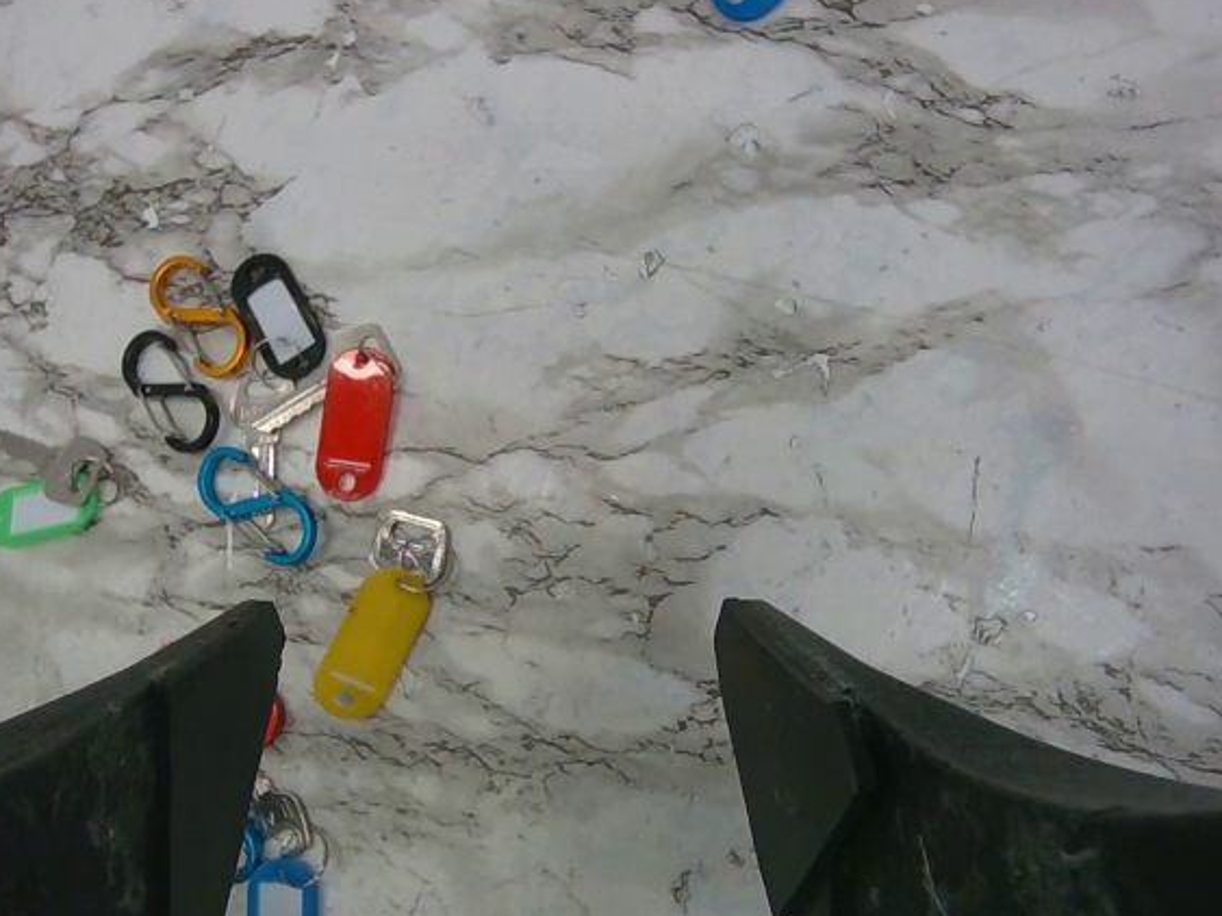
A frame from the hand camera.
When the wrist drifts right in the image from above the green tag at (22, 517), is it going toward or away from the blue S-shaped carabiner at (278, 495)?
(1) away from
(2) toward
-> (2) toward
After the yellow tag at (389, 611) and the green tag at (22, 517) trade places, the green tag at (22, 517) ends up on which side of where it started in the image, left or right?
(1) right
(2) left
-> (1) right
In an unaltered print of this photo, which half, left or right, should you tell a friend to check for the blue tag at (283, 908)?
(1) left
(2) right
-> (1) left
